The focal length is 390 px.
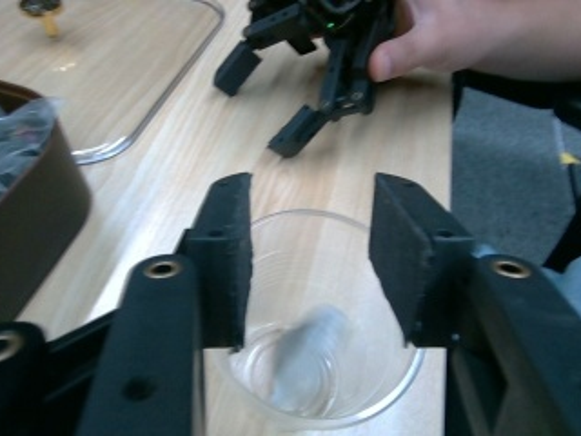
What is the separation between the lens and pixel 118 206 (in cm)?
24.7

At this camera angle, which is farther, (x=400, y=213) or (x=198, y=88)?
(x=198, y=88)

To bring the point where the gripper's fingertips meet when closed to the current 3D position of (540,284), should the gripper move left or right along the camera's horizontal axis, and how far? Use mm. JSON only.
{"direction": "right", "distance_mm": 37}

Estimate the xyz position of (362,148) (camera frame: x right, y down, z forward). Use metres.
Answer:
(0.055, -0.054, 0.304)

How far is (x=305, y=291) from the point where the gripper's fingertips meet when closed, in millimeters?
119

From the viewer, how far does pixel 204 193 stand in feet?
0.86

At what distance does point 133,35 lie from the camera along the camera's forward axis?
36.1cm

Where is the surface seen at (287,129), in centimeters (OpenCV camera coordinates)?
(-0.2, -5.9, 26.3)

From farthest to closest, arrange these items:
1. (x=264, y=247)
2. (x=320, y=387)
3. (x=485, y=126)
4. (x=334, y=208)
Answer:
(x=485, y=126) → (x=334, y=208) → (x=264, y=247) → (x=320, y=387)

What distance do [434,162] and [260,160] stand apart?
13.5 centimetres

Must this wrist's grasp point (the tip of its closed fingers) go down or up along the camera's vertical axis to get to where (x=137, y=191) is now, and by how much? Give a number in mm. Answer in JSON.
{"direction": "up", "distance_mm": 24}

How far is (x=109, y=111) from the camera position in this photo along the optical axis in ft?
0.98

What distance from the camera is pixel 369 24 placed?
252mm

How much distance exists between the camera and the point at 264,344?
20.6 cm

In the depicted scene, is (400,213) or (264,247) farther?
(264,247)

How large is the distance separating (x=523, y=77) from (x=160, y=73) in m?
0.30

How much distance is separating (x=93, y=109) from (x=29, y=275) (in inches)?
5.86

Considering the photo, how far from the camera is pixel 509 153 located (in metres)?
1.27

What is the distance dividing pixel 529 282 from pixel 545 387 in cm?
2.5

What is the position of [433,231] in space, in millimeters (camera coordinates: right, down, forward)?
(30, 3, 83)

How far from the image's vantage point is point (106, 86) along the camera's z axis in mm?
315

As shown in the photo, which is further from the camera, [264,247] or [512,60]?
[512,60]

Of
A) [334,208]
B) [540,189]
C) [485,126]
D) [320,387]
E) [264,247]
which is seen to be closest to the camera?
[320,387]

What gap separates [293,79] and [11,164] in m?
0.23

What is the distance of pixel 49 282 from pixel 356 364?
0.17m

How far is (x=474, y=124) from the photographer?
1.34 m

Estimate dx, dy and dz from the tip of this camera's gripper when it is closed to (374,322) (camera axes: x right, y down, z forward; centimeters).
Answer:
(3.7, 5.0, 10.1)
